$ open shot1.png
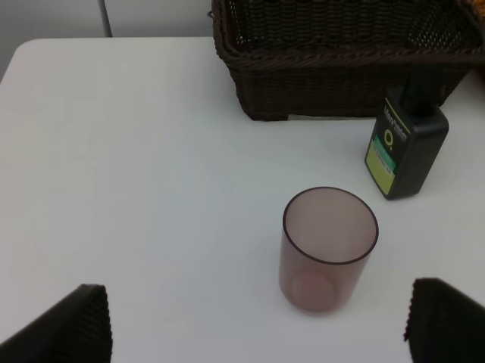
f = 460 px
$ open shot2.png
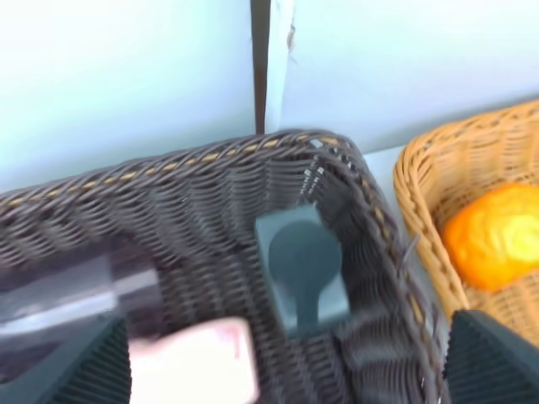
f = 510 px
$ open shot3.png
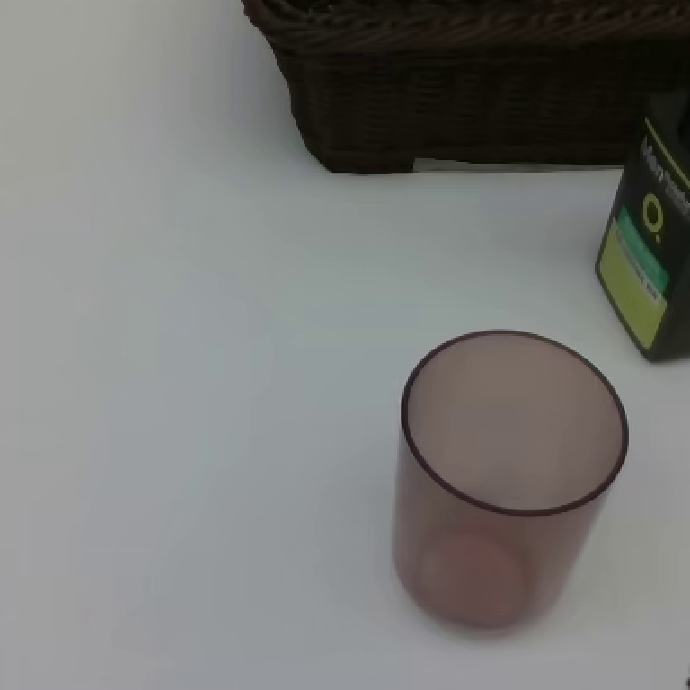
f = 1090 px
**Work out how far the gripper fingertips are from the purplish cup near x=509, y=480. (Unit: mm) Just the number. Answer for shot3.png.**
283

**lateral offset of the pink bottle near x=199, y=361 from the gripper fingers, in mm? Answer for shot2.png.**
45 to the left

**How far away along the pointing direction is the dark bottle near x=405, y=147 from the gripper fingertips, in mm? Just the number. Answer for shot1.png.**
284

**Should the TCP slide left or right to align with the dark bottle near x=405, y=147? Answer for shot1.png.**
right

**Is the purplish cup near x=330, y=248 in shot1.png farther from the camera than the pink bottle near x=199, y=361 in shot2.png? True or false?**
true

